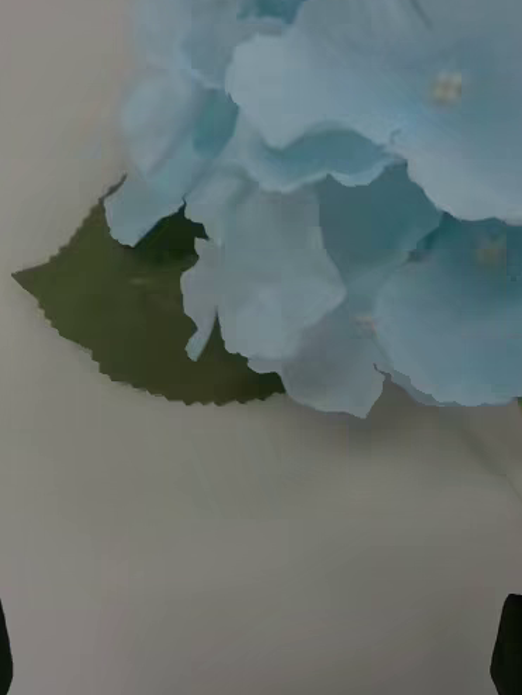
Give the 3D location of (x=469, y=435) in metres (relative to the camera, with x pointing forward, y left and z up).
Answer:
(0.191, -0.072, -0.030)

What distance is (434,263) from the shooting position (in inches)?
4.15

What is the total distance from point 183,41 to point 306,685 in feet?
0.645

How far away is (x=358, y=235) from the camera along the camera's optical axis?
0.109m

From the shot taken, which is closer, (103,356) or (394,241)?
(394,241)

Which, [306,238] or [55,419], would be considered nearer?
[306,238]

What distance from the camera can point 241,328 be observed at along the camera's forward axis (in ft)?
0.400

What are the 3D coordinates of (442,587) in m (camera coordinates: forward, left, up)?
(0.189, -0.062, -0.082)

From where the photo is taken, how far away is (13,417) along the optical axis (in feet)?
0.594

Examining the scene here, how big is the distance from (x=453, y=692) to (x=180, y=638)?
9.5cm

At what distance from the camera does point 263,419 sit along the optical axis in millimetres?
186

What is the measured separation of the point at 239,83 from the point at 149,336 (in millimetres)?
100

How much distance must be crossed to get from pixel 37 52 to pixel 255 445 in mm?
153

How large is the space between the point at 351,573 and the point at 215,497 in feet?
0.172

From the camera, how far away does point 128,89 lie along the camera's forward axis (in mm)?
186

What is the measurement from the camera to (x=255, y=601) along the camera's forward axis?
0.184 m

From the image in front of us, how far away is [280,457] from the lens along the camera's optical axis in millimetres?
186

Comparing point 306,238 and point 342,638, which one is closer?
point 306,238

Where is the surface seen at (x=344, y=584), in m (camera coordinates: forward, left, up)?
(0.187, -0.028, -0.080)

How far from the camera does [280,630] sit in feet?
0.606

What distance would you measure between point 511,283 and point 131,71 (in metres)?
0.149
